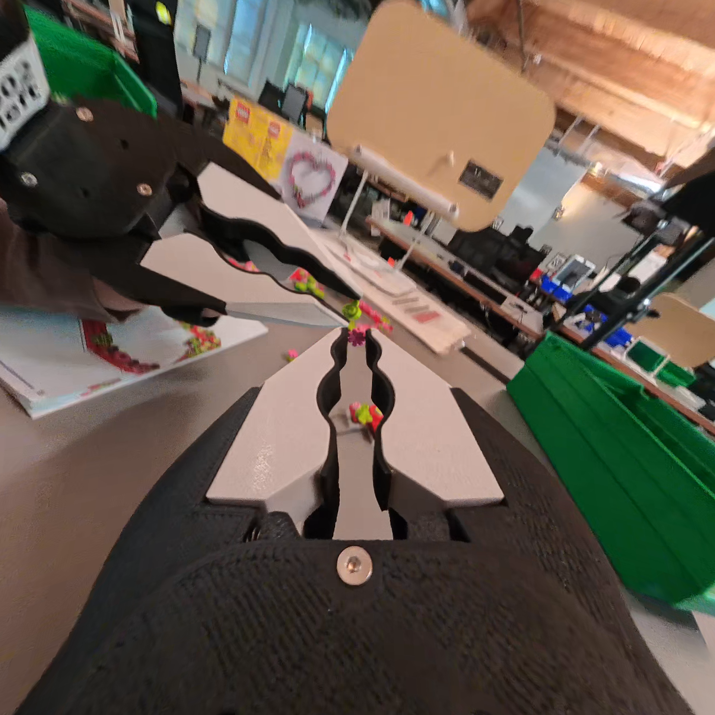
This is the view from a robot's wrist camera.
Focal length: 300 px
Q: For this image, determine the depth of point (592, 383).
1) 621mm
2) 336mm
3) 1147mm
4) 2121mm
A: 2) 336mm
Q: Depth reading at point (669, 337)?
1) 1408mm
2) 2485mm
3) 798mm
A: 1) 1408mm
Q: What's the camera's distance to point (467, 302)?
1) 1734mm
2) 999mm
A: 1) 1734mm
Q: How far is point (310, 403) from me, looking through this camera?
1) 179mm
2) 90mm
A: 2) 90mm
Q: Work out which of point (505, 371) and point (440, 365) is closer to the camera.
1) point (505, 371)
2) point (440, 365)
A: 2) point (440, 365)
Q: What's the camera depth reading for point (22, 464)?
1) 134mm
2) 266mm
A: 1) 134mm
